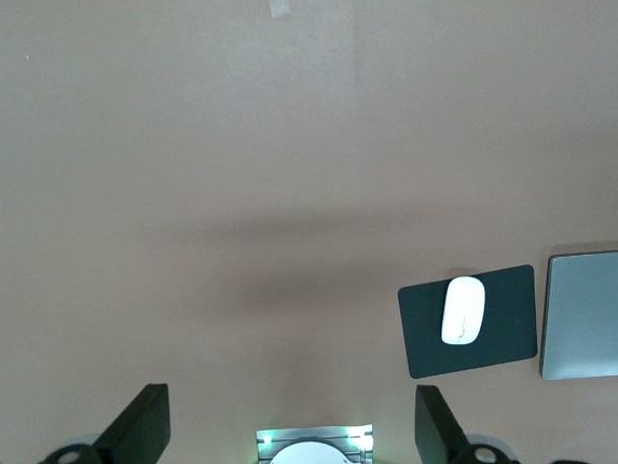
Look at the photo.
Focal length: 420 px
* **the surface at (321, 269) camera distance (meters):** 0.616
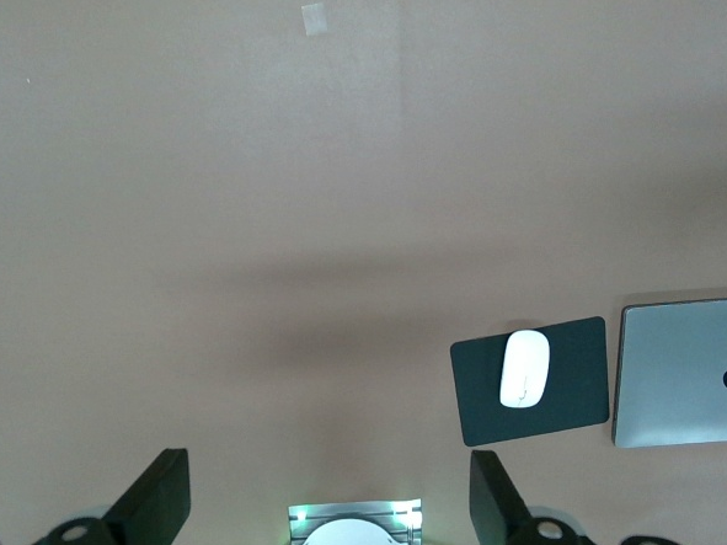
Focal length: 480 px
* **the surface at (707, 100) camera distance (meters):** 0.553
